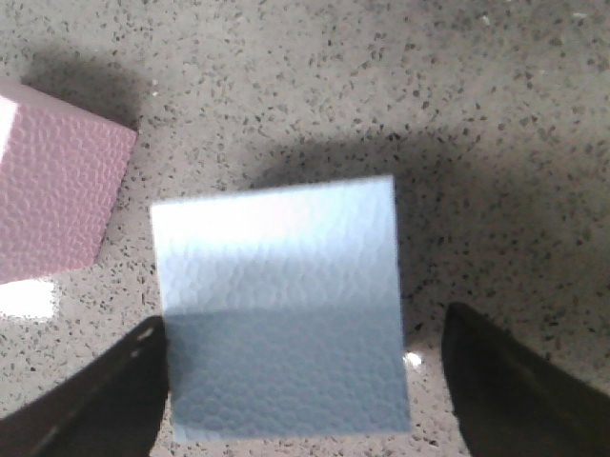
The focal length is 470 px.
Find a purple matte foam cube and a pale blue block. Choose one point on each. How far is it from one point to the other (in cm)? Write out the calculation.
Purple matte foam cube: at (64, 154), depth ≈ 15.7 cm
Pale blue block: at (280, 294), depth ≈ 11.1 cm
Gap in the image plane ≈ 8.4 cm
Depth gap = 15.7 − 11.1 = 4.6 cm
Distance = √(gap in the image plane² + depth gap²) = √(8.4² + 4.6²) = 9.6 cm
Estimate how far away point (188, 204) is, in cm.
11.2
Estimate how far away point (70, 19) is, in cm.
19.7
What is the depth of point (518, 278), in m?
0.160
